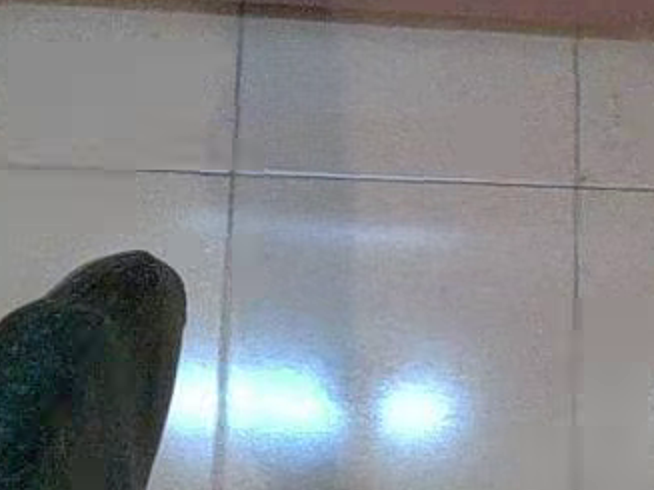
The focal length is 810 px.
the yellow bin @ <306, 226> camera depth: not in the image
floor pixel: <395, 289>
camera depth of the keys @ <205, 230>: not in this picture
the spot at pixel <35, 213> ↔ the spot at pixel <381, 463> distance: 13.8 inches
